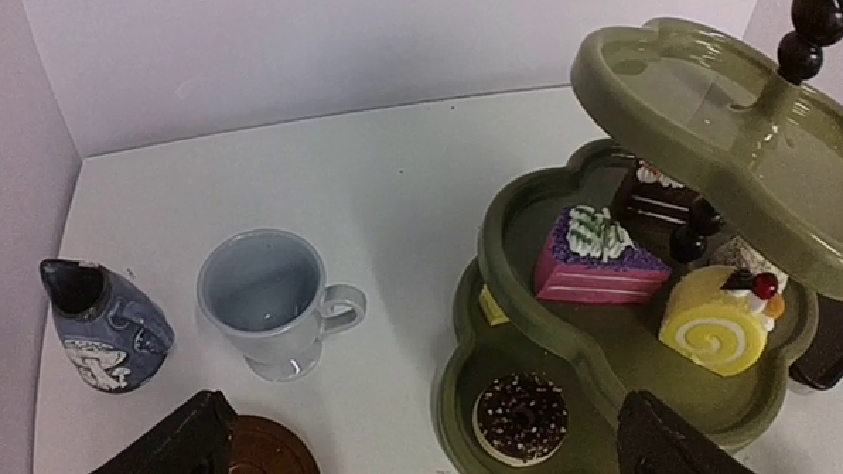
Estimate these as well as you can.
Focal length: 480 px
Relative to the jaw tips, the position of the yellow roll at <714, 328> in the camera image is higher.
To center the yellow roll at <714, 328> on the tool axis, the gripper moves 6 inches right and 3 inches down.
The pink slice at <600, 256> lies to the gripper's right.
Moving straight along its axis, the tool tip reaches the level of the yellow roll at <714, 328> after 4 inches.
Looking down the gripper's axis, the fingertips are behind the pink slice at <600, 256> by 5 inches.
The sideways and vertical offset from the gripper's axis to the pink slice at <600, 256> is 3 inches right and 2 inches down.
